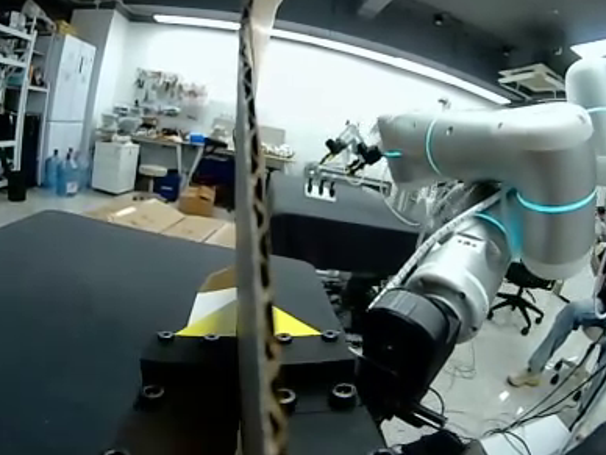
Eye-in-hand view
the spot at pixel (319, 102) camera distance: 484cm
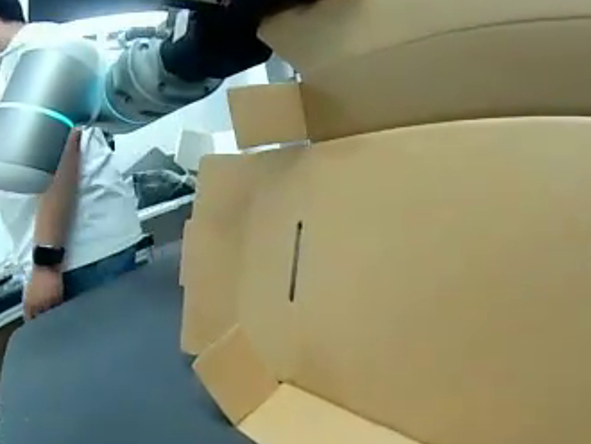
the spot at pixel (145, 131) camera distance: 303cm
